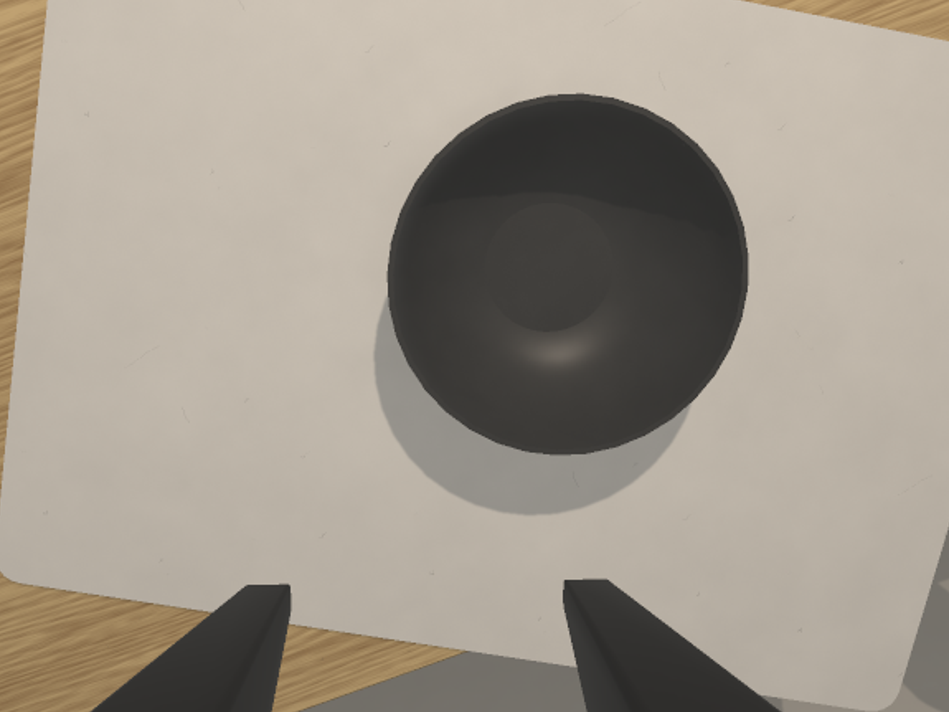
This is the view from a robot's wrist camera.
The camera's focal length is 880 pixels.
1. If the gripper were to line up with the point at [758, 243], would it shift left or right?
right
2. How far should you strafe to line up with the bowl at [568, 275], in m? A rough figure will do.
right 0.08 metres
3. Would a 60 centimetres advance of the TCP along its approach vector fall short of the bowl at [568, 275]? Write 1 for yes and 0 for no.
0
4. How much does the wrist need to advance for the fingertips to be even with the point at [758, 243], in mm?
366 millimetres
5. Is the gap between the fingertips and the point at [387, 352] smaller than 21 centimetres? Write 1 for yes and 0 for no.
0
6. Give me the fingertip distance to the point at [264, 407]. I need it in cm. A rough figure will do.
38 centimetres
